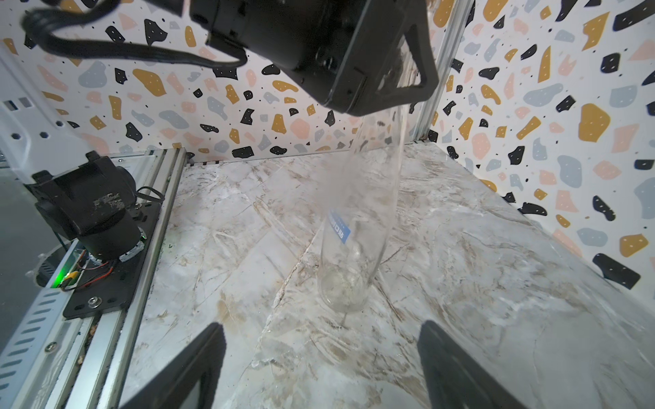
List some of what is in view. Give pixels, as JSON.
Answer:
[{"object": "bottle", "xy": [358, 198]}, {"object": "label", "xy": [339, 226]}]

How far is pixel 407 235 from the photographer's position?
0.427 meters

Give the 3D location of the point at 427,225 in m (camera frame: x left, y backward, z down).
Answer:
(-0.206, -0.448, 0.040)

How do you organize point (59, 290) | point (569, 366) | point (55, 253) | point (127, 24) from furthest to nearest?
point (127, 24) → point (55, 253) → point (59, 290) → point (569, 366)

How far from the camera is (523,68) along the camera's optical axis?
487 millimetres

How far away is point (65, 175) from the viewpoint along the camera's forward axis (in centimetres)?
25.7

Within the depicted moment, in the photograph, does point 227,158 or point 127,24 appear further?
point 227,158

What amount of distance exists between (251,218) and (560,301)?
51.8 centimetres

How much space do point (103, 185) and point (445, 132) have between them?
0.791m

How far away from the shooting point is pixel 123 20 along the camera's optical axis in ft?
1.437

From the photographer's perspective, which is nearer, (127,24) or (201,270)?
(201,270)

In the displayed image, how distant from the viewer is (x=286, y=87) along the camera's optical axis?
0.590m

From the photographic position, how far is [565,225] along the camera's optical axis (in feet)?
1.492

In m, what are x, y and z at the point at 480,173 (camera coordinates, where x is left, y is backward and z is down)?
(-0.420, -0.610, -0.074)

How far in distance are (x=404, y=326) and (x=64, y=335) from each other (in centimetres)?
41.8

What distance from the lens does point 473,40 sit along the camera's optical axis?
579 mm

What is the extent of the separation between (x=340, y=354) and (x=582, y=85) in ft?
1.933

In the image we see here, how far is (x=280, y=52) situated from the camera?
115mm
